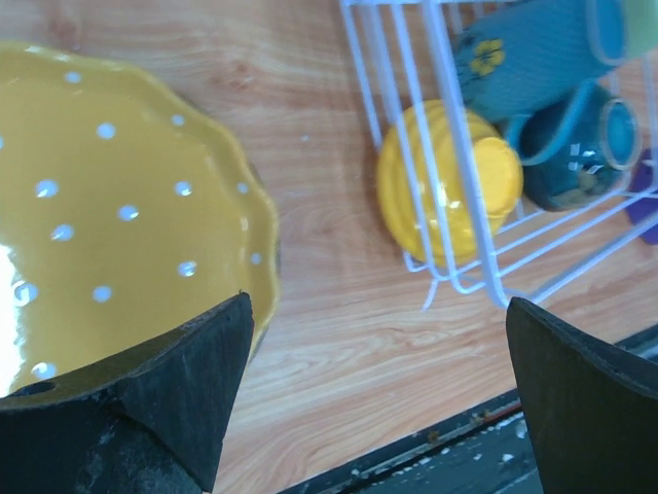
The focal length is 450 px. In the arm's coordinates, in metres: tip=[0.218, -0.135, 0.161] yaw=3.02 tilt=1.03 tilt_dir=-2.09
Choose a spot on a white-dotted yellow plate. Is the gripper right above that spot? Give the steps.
White-dotted yellow plate: at (110, 218)
Where the gripper would land: (258, 283)
Error right in the picture ≈ -0.074 m
Error up in the picture ≈ 0.034 m
Picture right, in the arm's axes = (cos(yaw), sin(yaw)) = (cos(3.02), sin(3.02)) = (-0.993, 0.121)
Picture up, in the arm's axes = (-sin(yaw), cos(yaw)) = (-0.121, -0.993)
Move = error right × picture right + error up × picture up = -0.074 × (-0.993, 0.121) + 0.034 × (-0.121, -0.993) = (0.069, -0.043) m
Goal = tip + move = (0.218, -0.135) + (0.069, -0.043) = (0.287, -0.178) m
Length of the move = √(0.069² + (-0.043)²) = 0.081 m
Lined up (within 0.02 m)? 0.081 ≥ 0.02, so no
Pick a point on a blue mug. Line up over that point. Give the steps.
Blue mug: at (537, 50)
Where the gripper would land: (258, 283)
Error right in the picture ≈ 0.165 m
Error up in the picture ≈ 0.156 m
Picture right, in the arm's axes = (cos(yaw), sin(yaw)) = (cos(3.02), sin(3.02)) = (-0.993, 0.121)
Picture up, in the arm's axes = (-sin(yaw), cos(yaw)) = (-0.121, -0.993)
Move = error right × picture right + error up × picture up = 0.165 × (-0.993, 0.121) + 0.156 × (-0.121, -0.993) = (-0.183, -0.135) m
Goal = tip + move = (0.218, -0.135) + (-0.183, -0.135) = (0.035, -0.270) m
Length of the move = √((-0.183)² + (-0.135)²) = 0.227 m
Already lined up (within 0.02 m)? 0.227 ≥ 0.02, so no
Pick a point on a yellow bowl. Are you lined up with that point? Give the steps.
Yellow bowl: at (498, 164)
Where the gripper would land: (258, 283)
Error right in the picture ≈ 0.151 m
Error up in the picture ≈ 0.082 m
Picture right, in the arm's axes = (cos(yaw), sin(yaw)) = (cos(3.02), sin(3.02)) = (-0.993, 0.121)
Picture up, in the arm's axes = (-sin(yaw), cos(yaw)) = (-0.121, -0.993)
Move = error right × picture right + error up × picture up = 0.151 × (-0.993, 0.121) + 0.082 × (-0.121, -0.993) = (-0.160, -0.063) m
Goal = tip + move = (0.218, -0.135) + (-0.160, -0.063) = (0.058, -0.198) m
Length of the move = √((-0.160)² + (-0.063)²) = 0.172 m
Lined up (within 0.02 m)? 0.172 ≥ 0.02, so no
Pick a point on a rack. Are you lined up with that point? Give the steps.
Rack: at (537, 231)
Where the gripper would land: (258, 283)
Error right in the picture ≈ 0.301 m
Error up in the picture ≈ 0.047 m
Picture right, in the arm's axes = (cos(yaw), sin(yaw)) = (cos(3.02), sin(3.02)) = (-0.993, 0.121)
Picture up, in the arm's axes = (-sin(yaw), cos(yaw)) = (-0.121, -0.993)
Move = error right × picture right + error up × picture up = 0.301 × (-0.993, 0.121) + 0.047 × (-0.121, -0.993) = (-0.305, -0.010) m
Goal = tip + move = (0.218, -0.135) + (-0.305, -0.010) = (-0.087, -0.145) m
Length of the move = √((-0.305)² + (-0.010)²) = 0.305 m
Lined up (within 0.02 m)? 0.305 ≥ 0.02, so no
